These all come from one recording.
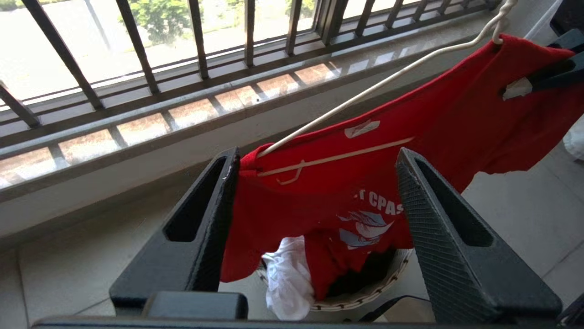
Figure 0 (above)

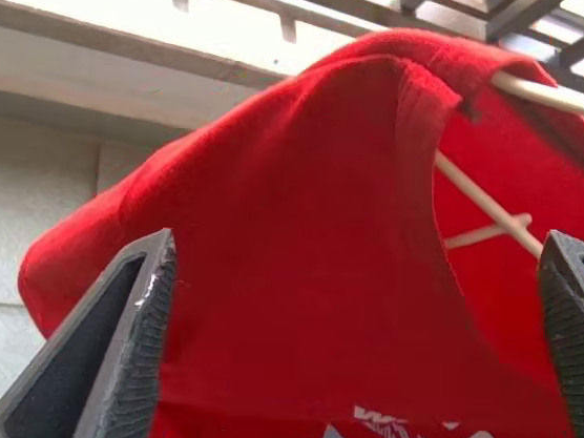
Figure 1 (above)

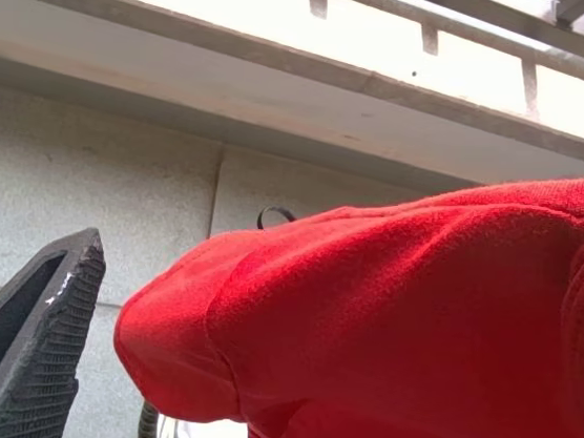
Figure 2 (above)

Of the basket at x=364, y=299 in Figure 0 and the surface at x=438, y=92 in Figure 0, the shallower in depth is the surface at x=438, y=92 in Figure 0.
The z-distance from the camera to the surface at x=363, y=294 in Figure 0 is 0.592 m.
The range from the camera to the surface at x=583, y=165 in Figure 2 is 0.851 m.
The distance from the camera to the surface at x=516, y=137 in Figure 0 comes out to 0.338 m.
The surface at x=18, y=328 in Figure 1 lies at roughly 0.831 m from the camera.
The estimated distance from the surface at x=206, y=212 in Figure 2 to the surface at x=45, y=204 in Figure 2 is 0.200 m.
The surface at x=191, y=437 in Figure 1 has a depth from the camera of 0.535 m.
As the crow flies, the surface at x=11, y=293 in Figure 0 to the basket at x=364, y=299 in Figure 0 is 0.910 m.
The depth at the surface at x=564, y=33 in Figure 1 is 0.932 m.
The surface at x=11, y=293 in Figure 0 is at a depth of 0.775 m.
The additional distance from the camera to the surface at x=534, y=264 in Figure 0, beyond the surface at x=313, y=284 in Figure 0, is 0.438 m.
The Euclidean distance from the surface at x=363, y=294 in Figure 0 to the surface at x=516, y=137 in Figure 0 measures 0.402 m.
